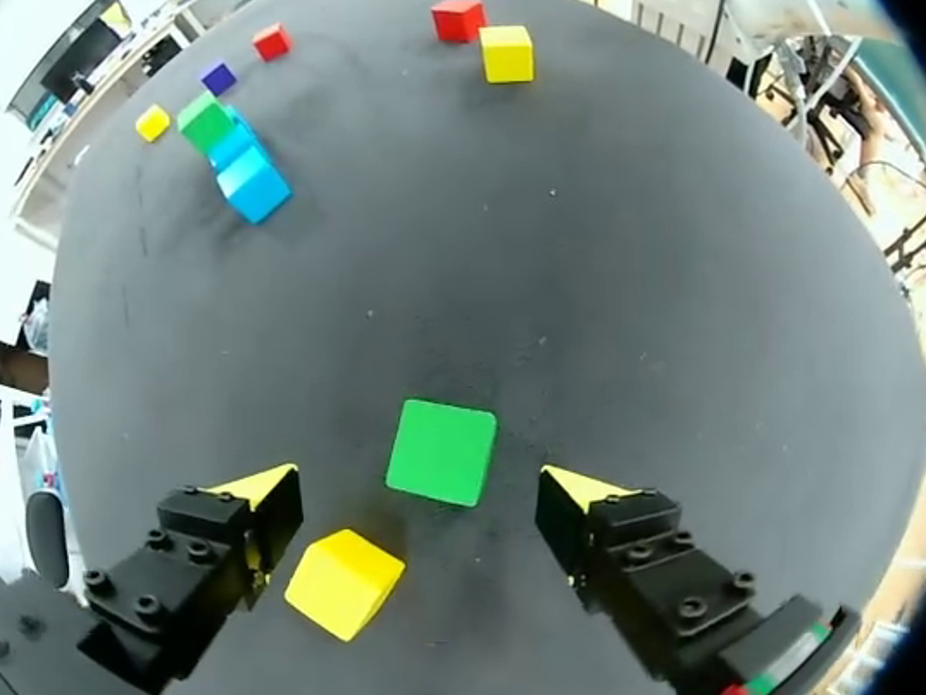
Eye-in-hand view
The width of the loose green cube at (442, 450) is 0.031 m.
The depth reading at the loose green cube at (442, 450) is 0.107 m.
